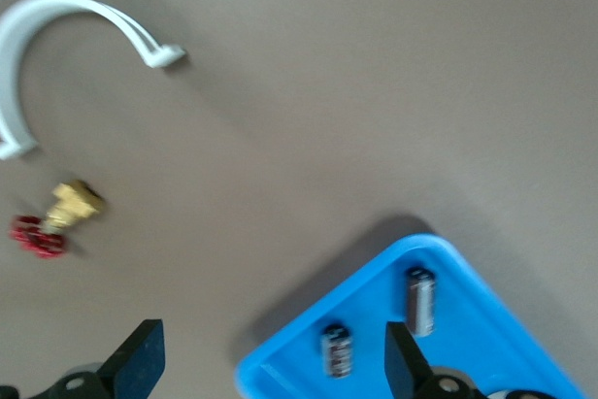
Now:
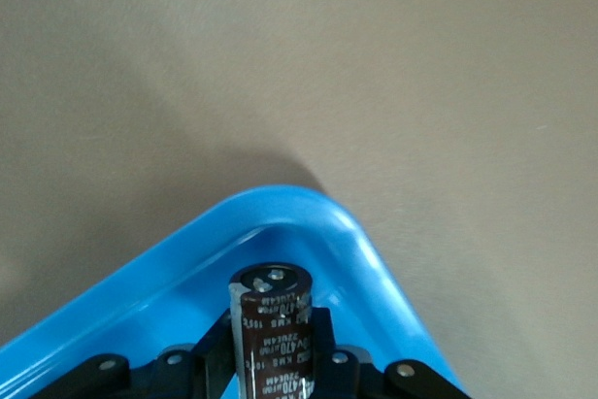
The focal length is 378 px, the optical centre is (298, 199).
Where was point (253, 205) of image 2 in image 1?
[408, 242]
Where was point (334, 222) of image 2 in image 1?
[440, 245]
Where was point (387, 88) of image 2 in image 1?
[456, 181]
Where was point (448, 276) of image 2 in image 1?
[497, 259]
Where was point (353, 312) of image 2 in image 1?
[452, 280]
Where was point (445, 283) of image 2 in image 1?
[496, 262]
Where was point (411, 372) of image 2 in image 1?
on the gripper
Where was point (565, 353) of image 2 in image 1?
[570, 292]
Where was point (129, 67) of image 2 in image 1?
[346, 190]
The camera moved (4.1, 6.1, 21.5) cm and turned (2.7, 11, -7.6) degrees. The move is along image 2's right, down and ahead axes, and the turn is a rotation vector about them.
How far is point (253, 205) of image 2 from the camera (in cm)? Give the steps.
In image 1: (408, 242)
Lens distortion: small
With the camera's turn undone = (408, 242) rotated by (-2.7, -11, 7.6) degrees = (326, 267)
Parallax in x = 326 - 253 = 73 px
Pixels from centre = 326 - 298 = 28 px
Depth = (focal length * move right - pixels from centre * move ahead) / parallax = (378 * 4.1 - 28 * 21.5) / 73 = (1549.8 - 602) / 73 = 947.8 / 73 = 13.0 cm
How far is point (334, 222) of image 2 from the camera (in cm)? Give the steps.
In image 1: (440, 245)
Lens distortion: small
With the camera's turn undone = (440, 245) rotated by (-2.7, -11, 7.6) degrees = (355, 273)
Parallax in y = 273 - 222 = 51 px
Pixels from centre = 273 - 199 = 74 px
Depth = (focal length * move down - pixels from centre * move ahead) / parallax = (378 * 6.1 - 74 * 21.5) / 51 = (2305.8 - 1591) / 51 = 714.8 / 51 = 14.0 cm
